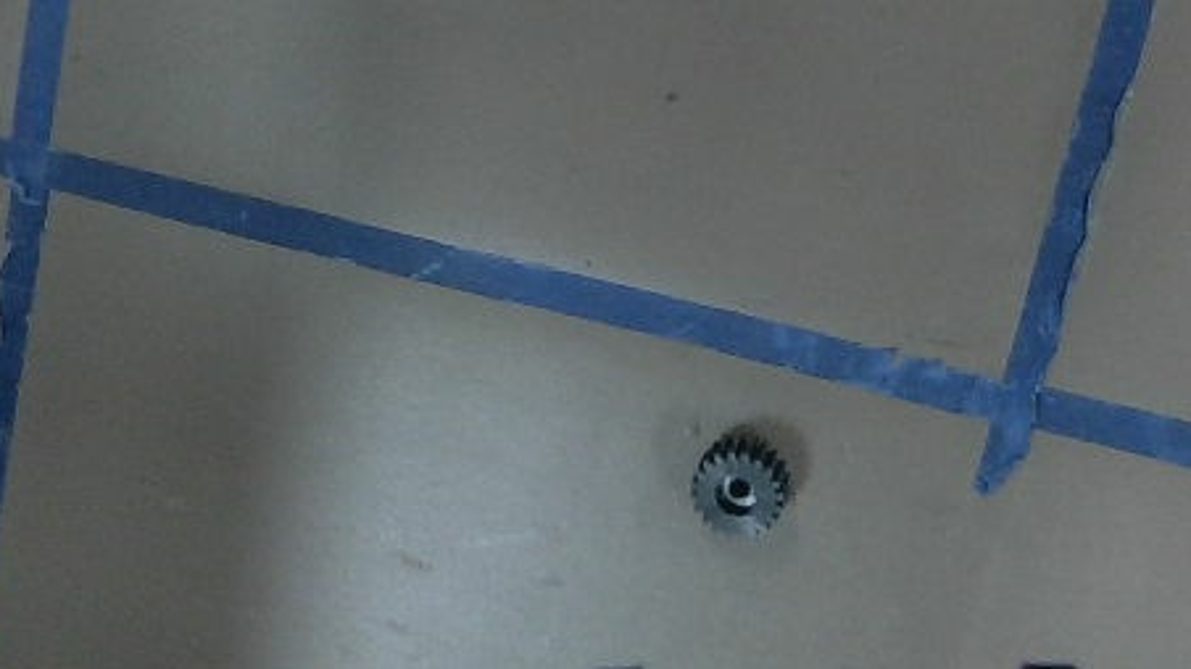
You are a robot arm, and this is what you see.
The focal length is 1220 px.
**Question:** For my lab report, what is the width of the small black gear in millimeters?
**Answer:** 23 millimetres

